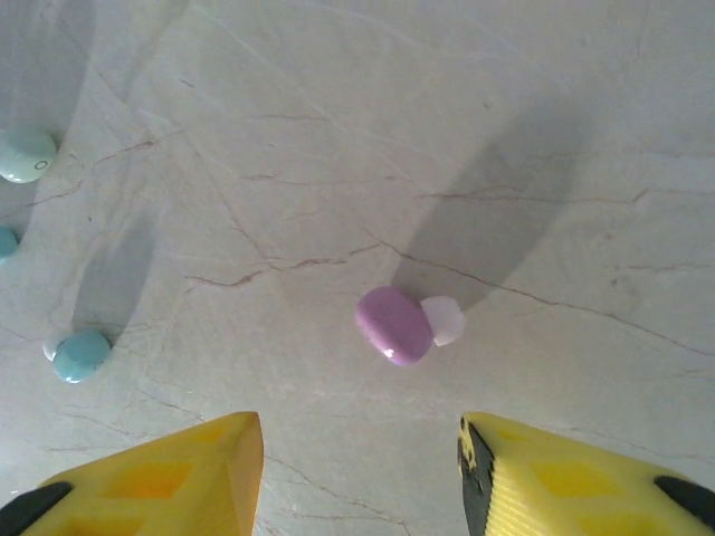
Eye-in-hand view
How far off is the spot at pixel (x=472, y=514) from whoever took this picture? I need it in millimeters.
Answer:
83
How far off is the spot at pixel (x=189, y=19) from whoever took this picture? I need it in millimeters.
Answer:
126
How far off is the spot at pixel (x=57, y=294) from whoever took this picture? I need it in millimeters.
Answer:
169
